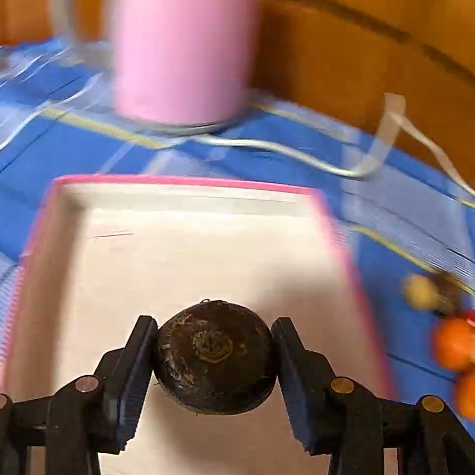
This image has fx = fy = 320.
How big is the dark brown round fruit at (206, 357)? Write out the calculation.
Actual span ≈ 3.9 cm
Endpoints: (152, 357), (274, 357)
Span in the image = 274 - 152 = 122 px
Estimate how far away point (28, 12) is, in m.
0.422
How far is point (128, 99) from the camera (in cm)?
26.8
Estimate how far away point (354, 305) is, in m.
0.168
